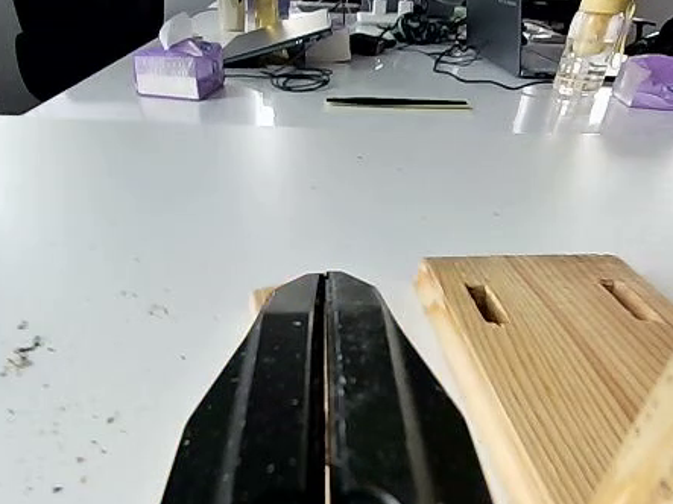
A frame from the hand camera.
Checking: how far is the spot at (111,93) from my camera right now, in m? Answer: 0.685 m
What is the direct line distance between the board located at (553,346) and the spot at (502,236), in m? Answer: 0.156 m
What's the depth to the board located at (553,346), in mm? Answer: 247 mm
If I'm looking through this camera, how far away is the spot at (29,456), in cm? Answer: 19.5 cm
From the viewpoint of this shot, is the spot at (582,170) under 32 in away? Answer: yes
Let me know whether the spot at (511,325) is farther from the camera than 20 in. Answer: no
